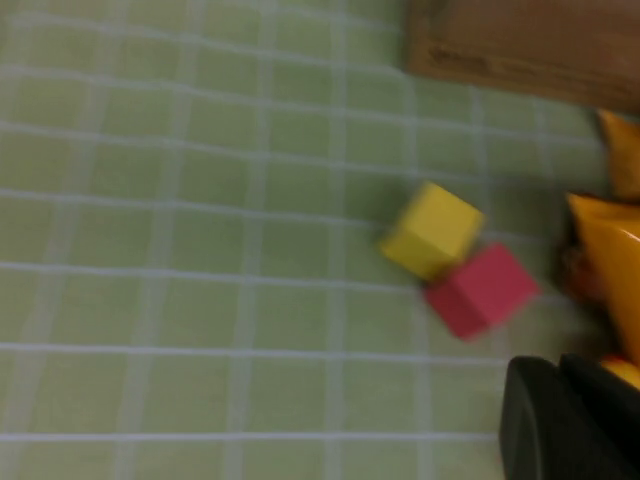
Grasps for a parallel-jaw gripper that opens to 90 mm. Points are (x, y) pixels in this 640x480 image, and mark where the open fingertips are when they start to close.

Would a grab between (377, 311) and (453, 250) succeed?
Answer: No

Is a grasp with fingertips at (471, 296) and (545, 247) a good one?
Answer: No

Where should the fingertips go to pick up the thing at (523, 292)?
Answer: [[408, 296], [482, 239]]

